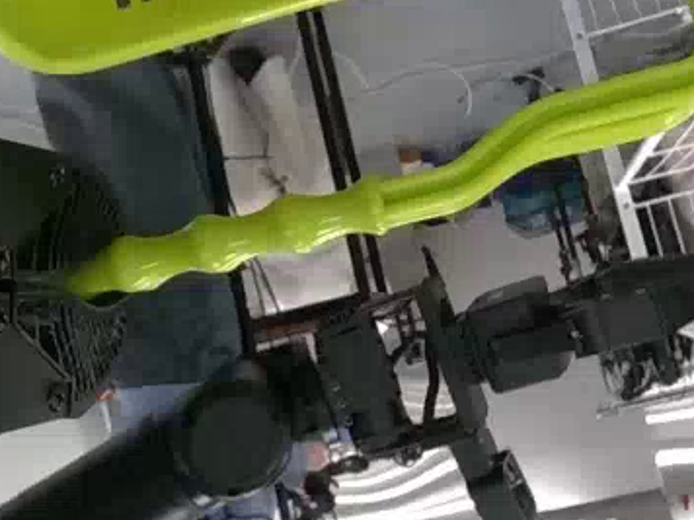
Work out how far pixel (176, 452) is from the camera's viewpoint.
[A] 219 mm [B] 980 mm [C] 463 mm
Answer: [C] 463 mm
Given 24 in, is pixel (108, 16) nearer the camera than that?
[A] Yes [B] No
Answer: [A] Yes
